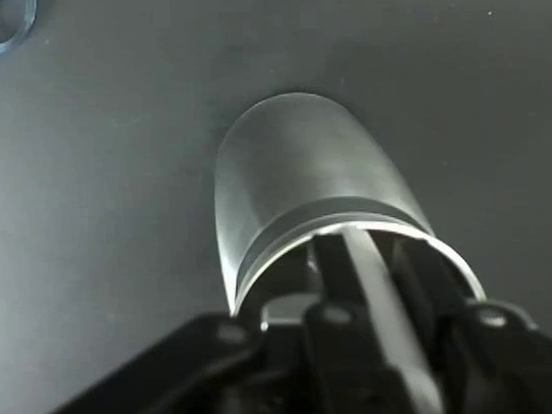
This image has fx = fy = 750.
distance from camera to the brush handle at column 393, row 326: 14 cm
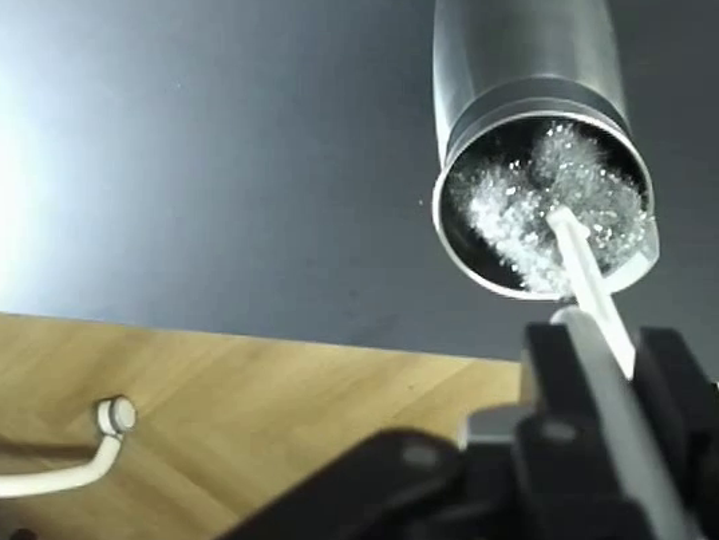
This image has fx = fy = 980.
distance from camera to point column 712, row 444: 13 cm
